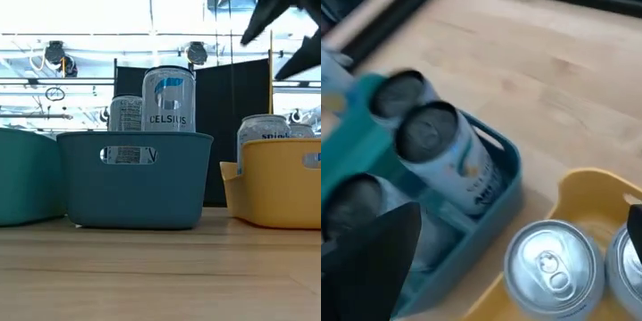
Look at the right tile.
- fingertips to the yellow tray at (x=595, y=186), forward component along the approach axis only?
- 134 mm
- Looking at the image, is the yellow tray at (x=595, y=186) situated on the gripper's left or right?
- right
